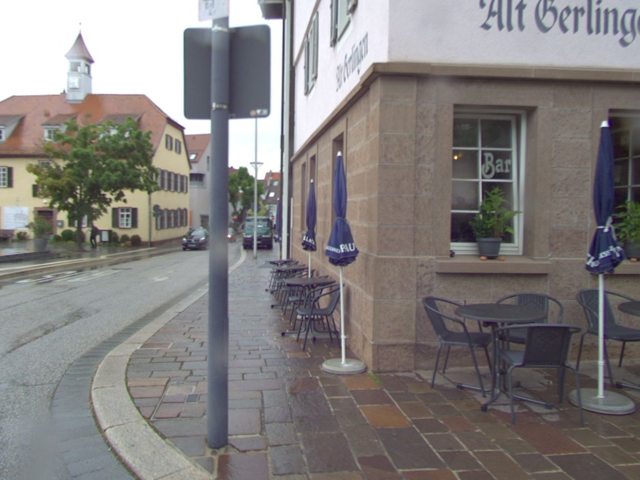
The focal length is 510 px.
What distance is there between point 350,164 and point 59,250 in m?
34.9

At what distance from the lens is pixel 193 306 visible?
10047 millimetres

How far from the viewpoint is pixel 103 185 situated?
90.2 feet

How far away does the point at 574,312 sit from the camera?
5.21 m

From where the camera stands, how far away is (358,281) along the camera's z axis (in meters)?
5.57

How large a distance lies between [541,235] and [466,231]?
26.8 inches

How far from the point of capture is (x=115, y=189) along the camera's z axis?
2709 centimetres

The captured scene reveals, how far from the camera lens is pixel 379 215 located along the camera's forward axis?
5031 millimetres

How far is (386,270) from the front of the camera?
16.1 feet

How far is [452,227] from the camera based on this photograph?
5.00 meters

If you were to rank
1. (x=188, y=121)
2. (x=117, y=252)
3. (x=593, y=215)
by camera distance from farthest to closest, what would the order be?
(x=117, y=252) > (x=593, y=215) > (x=188, y=121)

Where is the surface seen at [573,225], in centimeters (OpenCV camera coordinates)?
(244, -15, 521)

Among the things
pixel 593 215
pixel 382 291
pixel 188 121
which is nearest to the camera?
pixel 188 121

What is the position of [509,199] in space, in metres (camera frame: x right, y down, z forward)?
(1.83, -0.39, 5.15)

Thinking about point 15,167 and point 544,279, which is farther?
point 15,167

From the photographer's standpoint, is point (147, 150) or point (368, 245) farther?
point (147, 150)

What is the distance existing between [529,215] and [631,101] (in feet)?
4.68

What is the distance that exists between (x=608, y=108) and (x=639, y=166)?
1202mm

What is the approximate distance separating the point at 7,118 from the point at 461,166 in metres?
46.2

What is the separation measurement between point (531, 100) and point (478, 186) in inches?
36.6

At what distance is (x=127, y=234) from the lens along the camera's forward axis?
37.7m

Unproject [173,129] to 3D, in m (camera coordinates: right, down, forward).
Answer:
(-12.66, -9.23, 42.67)

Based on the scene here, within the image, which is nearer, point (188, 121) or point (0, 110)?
point (188, 121)
